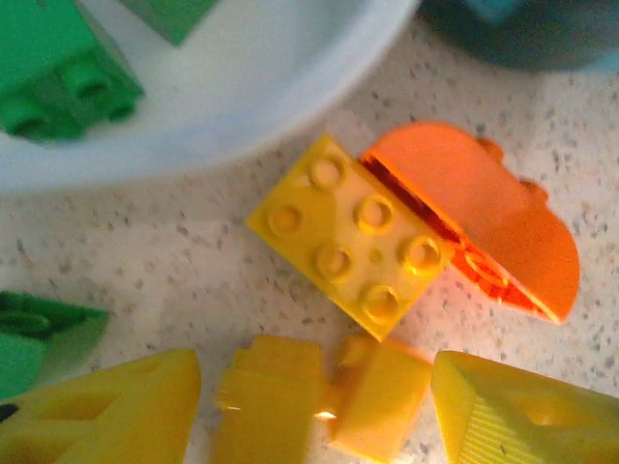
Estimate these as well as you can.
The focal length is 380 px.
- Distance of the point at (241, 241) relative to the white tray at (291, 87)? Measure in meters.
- The distance is about 0.071 meters.
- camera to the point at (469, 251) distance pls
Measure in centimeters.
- Approximately 10.1 centimeters.
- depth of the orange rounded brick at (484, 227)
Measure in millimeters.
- It's 89 millimeters away.
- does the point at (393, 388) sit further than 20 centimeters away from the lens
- No
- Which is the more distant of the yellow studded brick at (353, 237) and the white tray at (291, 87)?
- The yellow studded brick, it's more distant.
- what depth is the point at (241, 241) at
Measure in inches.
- Maybe 4.5 inches.
